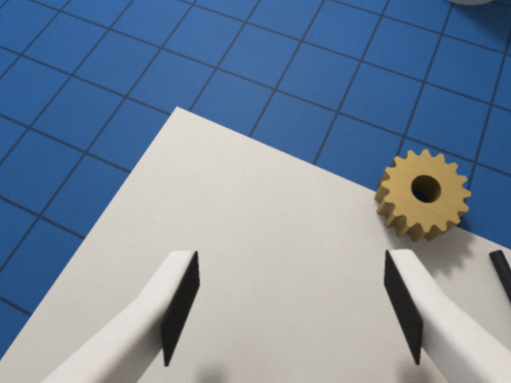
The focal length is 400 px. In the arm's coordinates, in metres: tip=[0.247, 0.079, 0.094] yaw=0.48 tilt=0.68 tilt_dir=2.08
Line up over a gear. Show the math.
Gear: pixel (428, 184)
Where the gripper would land if lowered straight down: (293, 281)
Error right in the image ≈ 0.064 m
Error up in the image ≈ 0.042 m
Image right, in the arm's axes = (cos(yaw), sin(yaw)) = (cos(0.48), sin(0.48)) = (0.887, 0.462)
Image up, in the arm's axes = (-sin(yaw), cos(yaw)) = (-0.462, 0.887)
Move = error right × image right + error up × image up = 0.064 × (0.887, 0.462) + 0.042 × (-0.462, 0.887) = (0.037, 0.067) m
Target = tip + move = (0.247, 0.079) + (0.037, 0.067) = (0.284, 0.146) m
Distance to move = √(0.037² + 0.067²) = 0.077 m
Lined up before moving (within 0.02 m)? 0.077 ≥ 0.02, so no
